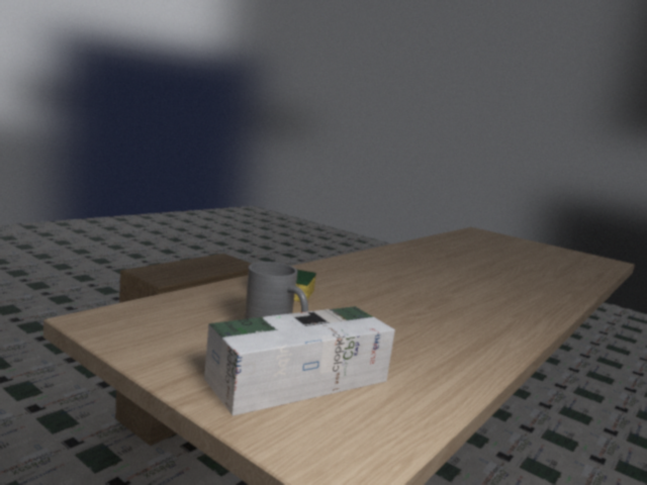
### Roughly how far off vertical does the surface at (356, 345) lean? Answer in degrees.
0

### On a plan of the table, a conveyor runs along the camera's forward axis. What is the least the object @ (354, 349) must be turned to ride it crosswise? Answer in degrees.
33

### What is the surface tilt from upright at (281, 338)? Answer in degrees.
90

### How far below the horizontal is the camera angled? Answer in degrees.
13

